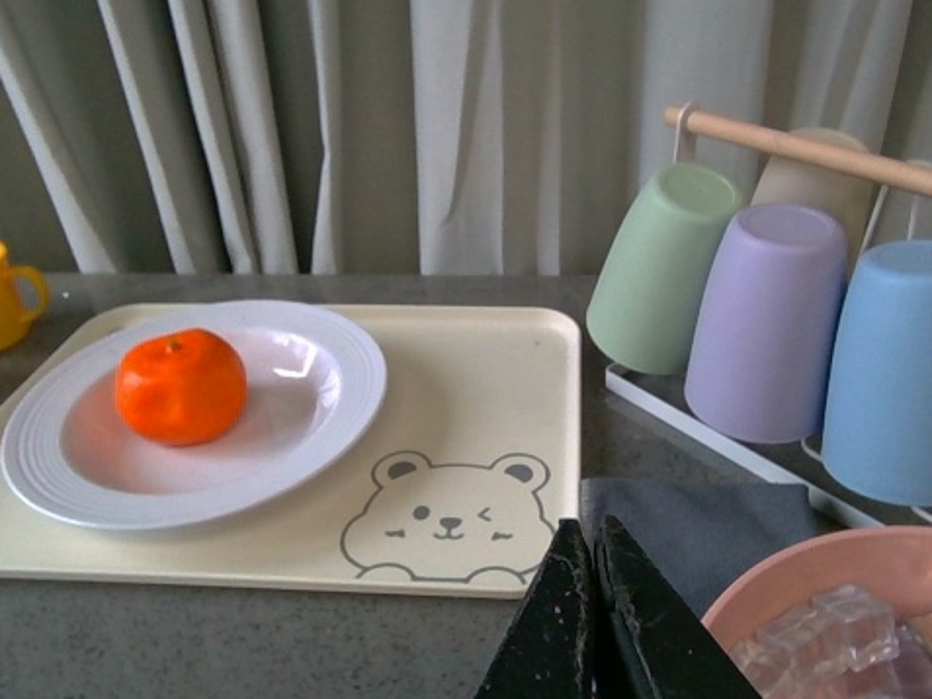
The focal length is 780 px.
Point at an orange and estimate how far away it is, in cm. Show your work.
Position in the image: (182, 391)
Endpoints: (181, 330), (181, 444)
Apparent size = 444 − 330 = 114 px
Actual size ≈ 6.8 cm
Distance from the camera = focal length × actual size / apparent size = 780 × 6.8 / 114 = 46.5 cm
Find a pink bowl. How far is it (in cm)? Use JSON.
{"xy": [925, 571], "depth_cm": 28.3}
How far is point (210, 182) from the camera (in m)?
0.653
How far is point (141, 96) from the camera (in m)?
0.585
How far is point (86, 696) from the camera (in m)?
0.338
